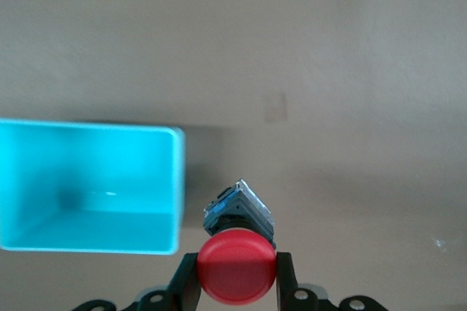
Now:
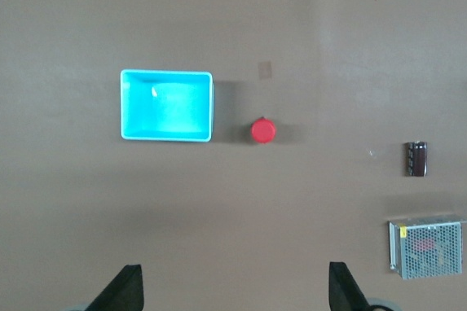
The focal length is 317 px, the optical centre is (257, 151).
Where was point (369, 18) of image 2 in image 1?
[459, 22]
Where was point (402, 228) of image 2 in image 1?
out of view
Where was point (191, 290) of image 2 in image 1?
out of view
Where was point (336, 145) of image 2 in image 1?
[385, 230]
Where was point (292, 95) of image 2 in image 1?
[319, 150]
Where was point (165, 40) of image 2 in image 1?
[95, 47]
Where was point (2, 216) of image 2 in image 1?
out of view
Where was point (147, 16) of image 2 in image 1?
[61, 1]
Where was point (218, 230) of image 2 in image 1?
out of view
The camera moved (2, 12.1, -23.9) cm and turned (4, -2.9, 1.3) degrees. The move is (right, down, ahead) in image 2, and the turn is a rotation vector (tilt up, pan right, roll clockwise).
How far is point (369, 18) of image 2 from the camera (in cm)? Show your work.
Match in image 1: (459, 22)
Lens distortion: small
Without the rotation = (459, 22) rotated by (-4, 2.9, -1.3) degrees = (474, 39)
Disparity in x = 474 - 369 = 105 px
Pixels from centre = 474 - 257 = 217 px
Depth = (focal length · move right - pixels from centre · move ahead) / disparity = (317 · 2 - 217 · (-23.9)) / 105 = (634 - (-5186.3)) / 105 = 5820.3 / 105 = 55.4 cm
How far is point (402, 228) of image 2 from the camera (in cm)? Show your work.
Match in image 1: out of view, so can't triangulate
Depth ≈ 55.8 cm
